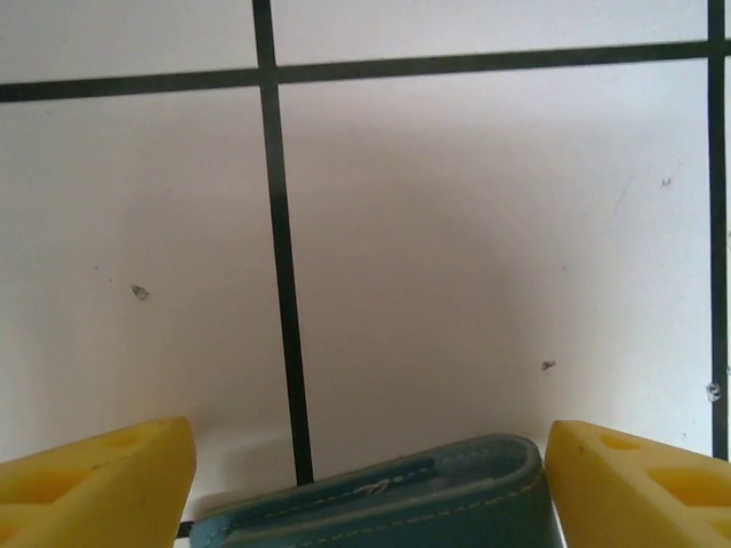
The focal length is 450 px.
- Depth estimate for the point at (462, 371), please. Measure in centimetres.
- About 10.3 cm.
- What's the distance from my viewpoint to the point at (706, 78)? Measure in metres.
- Depth: 0.100 m.
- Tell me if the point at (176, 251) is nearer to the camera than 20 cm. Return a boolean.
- true
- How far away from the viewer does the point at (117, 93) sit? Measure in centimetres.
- It's about 9.5 cm away.
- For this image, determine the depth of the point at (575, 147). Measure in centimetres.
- The camera is 10.0 cm from the point at (575, 147).
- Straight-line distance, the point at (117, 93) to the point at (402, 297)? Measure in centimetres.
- Best guess: 7.5 cm.
